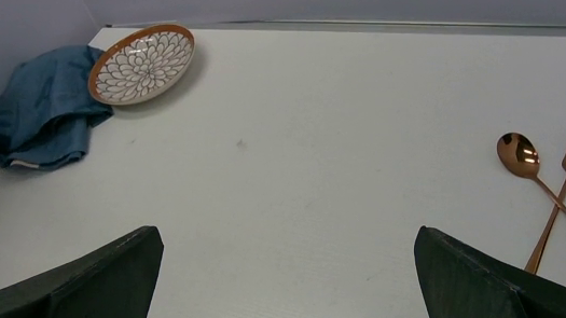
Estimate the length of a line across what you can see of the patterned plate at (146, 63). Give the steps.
True size: about 20.1 cm
Edges: (91, 91), (193, 40)
Apparent size = sqrt((193 - 91)^2 + (91 - 40)^2) = 114 px
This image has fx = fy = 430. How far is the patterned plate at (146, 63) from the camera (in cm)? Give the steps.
Distance = focal length * true size / apparent size = 430 * 20.1 / 114 = 75.8 cm
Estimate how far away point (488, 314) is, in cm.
9.2
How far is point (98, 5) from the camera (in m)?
0.933
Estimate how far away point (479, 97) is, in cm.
54.9
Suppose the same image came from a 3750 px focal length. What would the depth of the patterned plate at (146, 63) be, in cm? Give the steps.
Distance = focal length * true size / apparent size = 3750 * 20.1 / 114 = 661.2 cm
